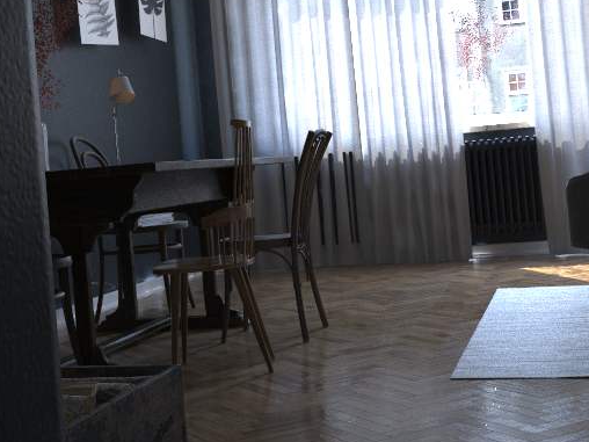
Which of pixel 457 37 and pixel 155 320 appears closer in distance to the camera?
pixel 155 320

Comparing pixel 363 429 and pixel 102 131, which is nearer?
pixel 363 429

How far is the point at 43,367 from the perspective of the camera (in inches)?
50.6

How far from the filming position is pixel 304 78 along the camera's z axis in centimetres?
675

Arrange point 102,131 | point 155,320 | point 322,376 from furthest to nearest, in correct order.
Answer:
point 102,131 > point 155,320 > point 322,376

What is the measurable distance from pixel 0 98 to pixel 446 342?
2.77 m

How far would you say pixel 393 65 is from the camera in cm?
654

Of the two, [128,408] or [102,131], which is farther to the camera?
[102,131]

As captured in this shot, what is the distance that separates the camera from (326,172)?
675cm

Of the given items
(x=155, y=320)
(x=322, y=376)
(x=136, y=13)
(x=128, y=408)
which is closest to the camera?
(x=128, y=408)

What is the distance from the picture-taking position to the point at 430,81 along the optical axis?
6514 mm

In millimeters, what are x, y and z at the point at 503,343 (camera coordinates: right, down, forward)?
(720, 421, 3646)

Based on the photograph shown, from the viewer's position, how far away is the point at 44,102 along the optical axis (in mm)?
4977

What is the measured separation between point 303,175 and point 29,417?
111 inches

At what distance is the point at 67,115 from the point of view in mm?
5207

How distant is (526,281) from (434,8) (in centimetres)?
205

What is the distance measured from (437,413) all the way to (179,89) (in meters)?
4.38

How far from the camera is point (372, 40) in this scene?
661 cm

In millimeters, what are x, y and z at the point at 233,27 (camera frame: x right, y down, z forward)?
(-411, -1310, 6880)

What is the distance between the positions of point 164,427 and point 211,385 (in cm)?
149

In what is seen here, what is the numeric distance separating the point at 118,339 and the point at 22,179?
2.83 m

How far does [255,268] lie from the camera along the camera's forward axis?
274 inches

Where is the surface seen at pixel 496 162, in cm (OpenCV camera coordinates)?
(128, -37, 664)
